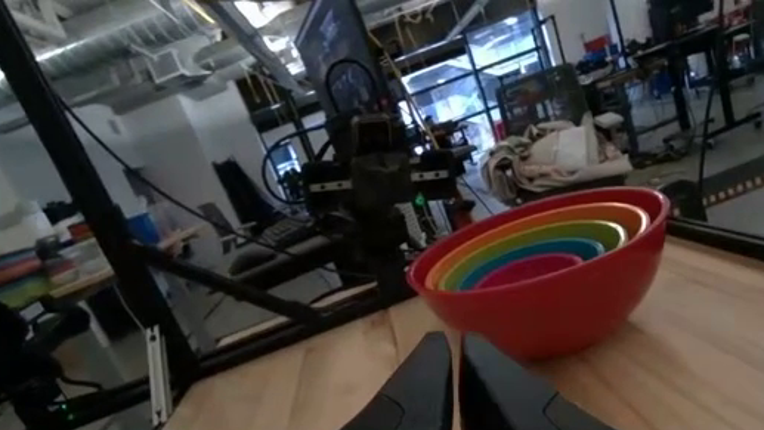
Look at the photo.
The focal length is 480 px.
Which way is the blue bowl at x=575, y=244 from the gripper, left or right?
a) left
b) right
b
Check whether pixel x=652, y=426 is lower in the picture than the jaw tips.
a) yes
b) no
a
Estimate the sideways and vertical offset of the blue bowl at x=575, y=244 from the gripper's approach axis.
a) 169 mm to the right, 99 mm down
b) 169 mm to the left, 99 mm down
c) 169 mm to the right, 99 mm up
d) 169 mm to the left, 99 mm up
a
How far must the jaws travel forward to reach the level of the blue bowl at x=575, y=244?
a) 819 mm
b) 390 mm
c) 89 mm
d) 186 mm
b
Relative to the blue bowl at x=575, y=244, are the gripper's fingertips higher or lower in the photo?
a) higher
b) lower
b
